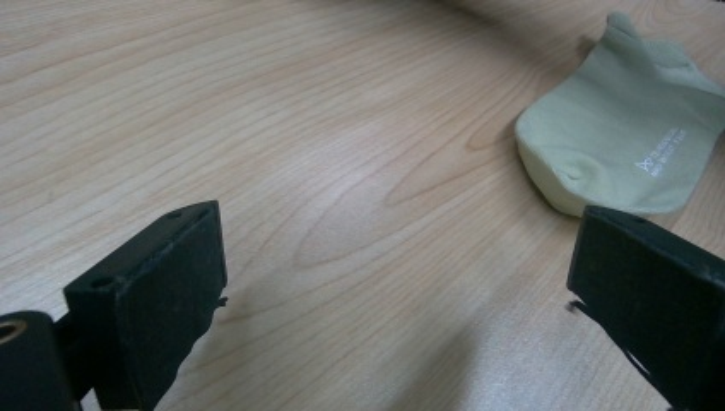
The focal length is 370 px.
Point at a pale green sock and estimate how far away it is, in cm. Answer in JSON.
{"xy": [618, 134], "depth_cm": 18.1}
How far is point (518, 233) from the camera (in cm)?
13.8
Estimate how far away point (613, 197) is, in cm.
15.3
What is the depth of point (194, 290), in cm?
7.5
